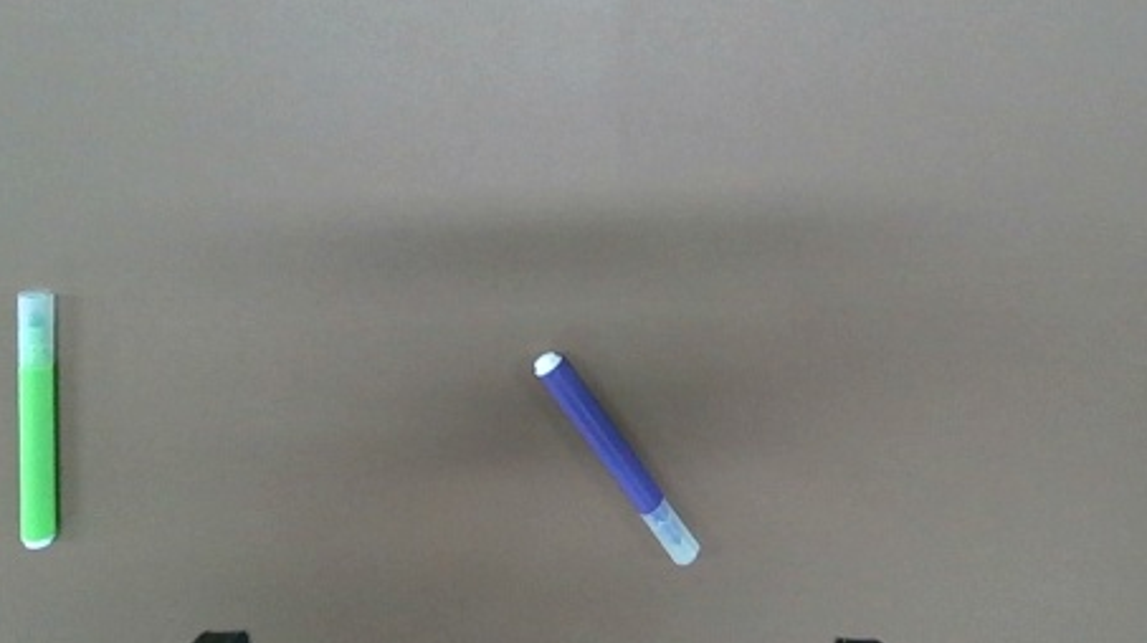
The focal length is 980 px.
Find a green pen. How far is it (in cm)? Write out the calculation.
Position in the image: (36, 421)
Edge pixels: (37, 292), (37, 548)
Size in pixels = 548 - 292 = 256 px
Physical size ≈ 13.3 cm
Depth = focal length * physical size / size in pixels = 980 * 13.3 / 256 = 50.9 cm
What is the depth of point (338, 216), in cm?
47.4
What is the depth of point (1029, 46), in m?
0.464
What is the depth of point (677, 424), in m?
0.502
